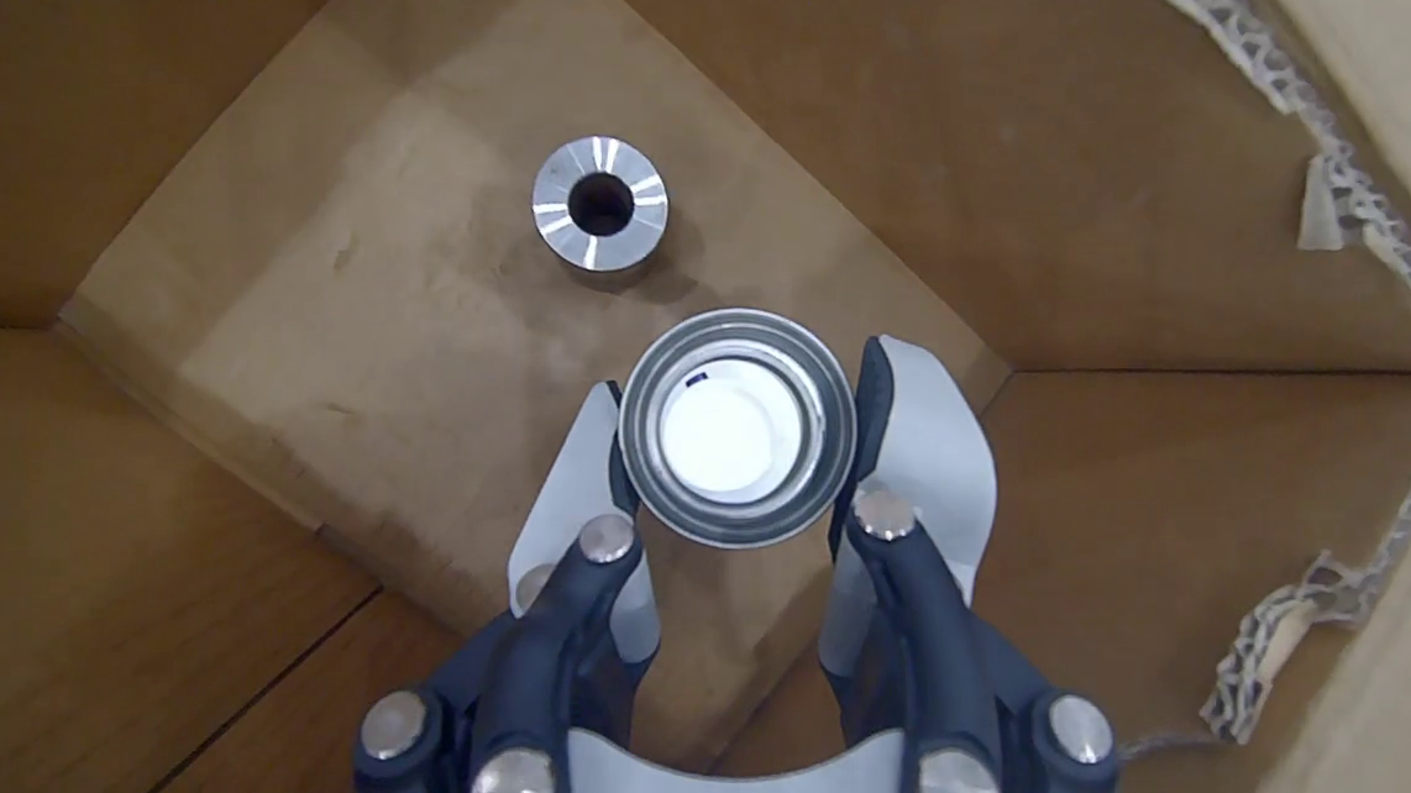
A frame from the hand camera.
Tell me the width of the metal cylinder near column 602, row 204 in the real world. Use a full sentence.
Width-wise, the metal cylinder near column 602, row 204 comes in at 1.6 inches.
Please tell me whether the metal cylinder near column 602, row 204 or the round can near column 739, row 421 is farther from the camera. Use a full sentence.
Out of the metal cylinder near column 602, row 204 and the round can near column 739, row 421, the one further from the camera is the metal cylinder.
